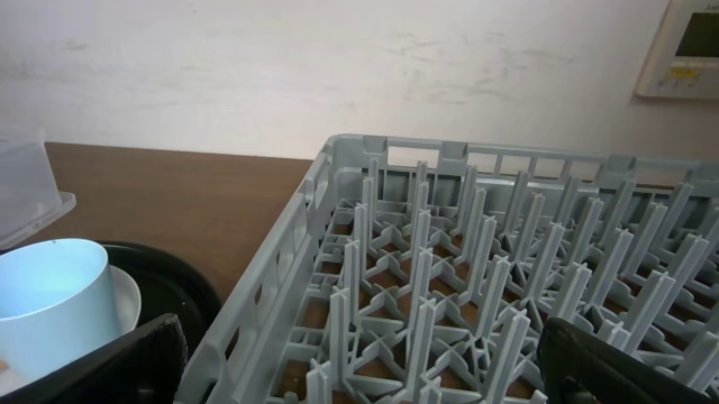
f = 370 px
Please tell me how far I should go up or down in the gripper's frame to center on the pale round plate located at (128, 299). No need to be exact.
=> 0.13 m down
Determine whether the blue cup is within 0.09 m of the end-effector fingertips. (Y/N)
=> N
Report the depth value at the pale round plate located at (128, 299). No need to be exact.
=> 0.31 m
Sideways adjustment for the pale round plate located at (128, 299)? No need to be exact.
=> 0.19 m left
